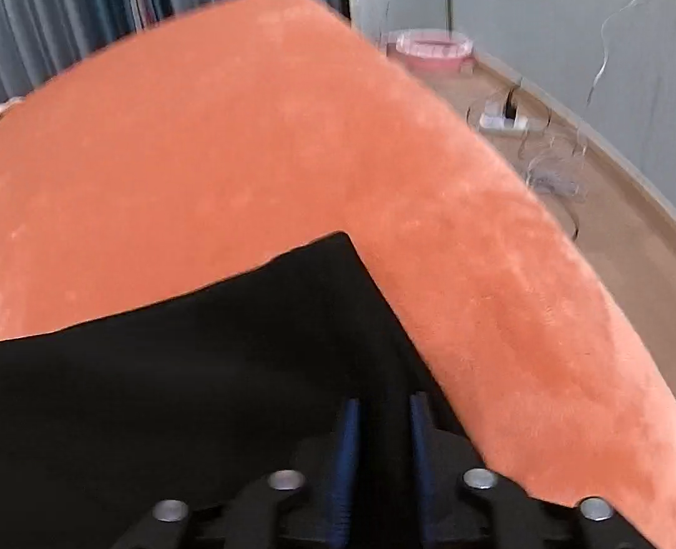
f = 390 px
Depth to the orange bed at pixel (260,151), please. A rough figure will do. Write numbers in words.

Two hundred sixty-four millimetres

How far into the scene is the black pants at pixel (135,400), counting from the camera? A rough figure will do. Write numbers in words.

One hundred thirty-four millimetres

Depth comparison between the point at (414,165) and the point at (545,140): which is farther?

The point at (545,140)

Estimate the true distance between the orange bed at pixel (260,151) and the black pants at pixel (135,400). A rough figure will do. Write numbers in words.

One hundred eighty-nine millimetres

